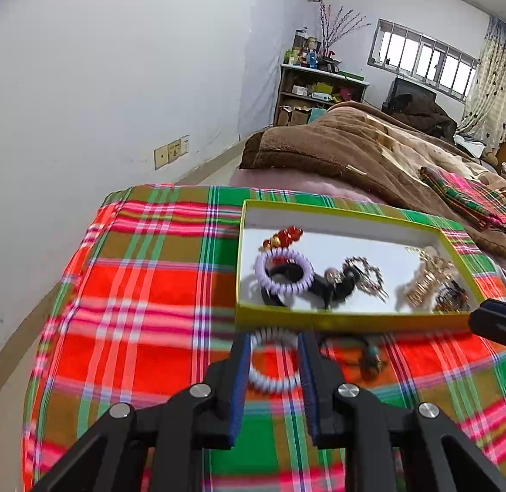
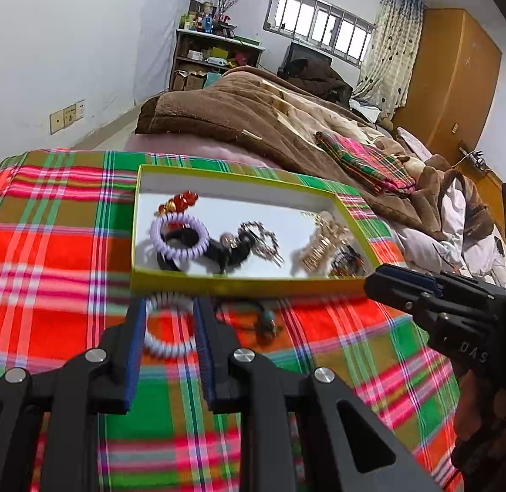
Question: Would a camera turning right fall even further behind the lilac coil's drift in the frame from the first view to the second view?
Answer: Yes

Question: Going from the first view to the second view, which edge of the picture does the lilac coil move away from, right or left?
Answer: Right

